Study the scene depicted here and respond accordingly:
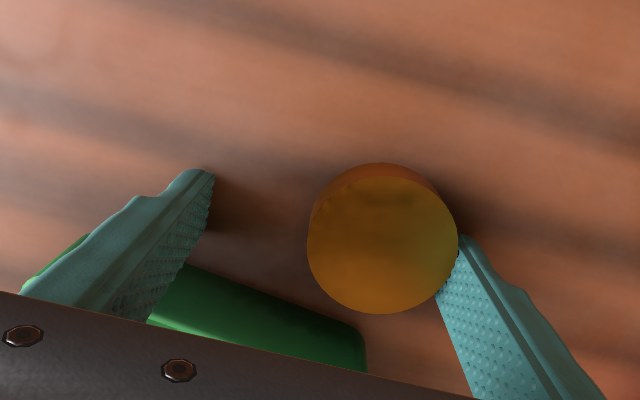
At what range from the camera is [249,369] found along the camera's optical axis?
69mm

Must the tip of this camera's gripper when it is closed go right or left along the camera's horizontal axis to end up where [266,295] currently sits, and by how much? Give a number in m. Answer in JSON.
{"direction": "left", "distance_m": 0.023}

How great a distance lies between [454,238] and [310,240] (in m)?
0.049

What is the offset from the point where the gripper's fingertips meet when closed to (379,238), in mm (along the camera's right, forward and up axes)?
(18, -19, -1)

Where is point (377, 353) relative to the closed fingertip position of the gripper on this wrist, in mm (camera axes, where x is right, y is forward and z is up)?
(22, 18, -52)

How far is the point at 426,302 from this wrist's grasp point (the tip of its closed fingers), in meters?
0.050

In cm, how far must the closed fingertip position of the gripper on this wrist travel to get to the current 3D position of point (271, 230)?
2.1

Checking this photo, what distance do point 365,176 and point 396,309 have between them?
51 millimetres

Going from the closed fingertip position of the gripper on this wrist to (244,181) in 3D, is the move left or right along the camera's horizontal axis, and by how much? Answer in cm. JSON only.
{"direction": "left", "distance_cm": 3.0}

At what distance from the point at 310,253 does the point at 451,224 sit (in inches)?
1.93

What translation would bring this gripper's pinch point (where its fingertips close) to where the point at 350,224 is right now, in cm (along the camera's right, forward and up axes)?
(0.8, -2.0, 0.4)

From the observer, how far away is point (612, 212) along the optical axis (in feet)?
0.592

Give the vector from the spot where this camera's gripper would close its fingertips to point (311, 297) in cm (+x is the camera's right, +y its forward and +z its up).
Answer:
(-0.6, 1.0, -2.7)

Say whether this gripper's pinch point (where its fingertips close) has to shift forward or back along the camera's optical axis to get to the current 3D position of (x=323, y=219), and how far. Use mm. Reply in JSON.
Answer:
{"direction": "back", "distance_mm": 20}

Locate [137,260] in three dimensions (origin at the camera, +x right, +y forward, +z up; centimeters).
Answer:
(-4.1, 11.0, -1.4)

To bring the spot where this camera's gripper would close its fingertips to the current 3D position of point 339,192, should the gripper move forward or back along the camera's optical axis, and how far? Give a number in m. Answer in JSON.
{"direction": "back", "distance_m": 0.024}

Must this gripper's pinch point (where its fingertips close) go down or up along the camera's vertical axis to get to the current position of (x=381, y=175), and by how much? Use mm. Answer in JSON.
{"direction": "up", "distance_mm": 20}

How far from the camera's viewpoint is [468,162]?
0.176 metres

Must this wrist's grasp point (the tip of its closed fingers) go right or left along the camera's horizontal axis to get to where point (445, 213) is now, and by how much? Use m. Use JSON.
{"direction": "right", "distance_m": 0.040}

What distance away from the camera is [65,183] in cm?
18.2
